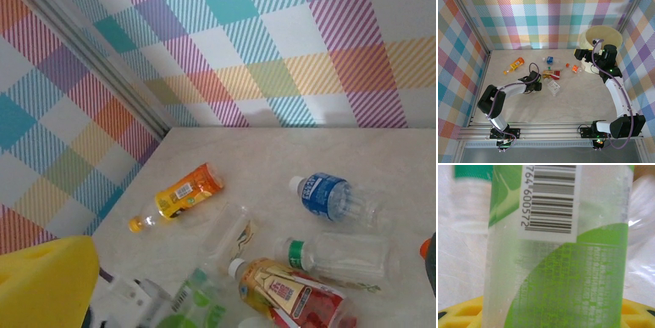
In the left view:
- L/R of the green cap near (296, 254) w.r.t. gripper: right
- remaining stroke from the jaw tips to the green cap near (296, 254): 25 cm
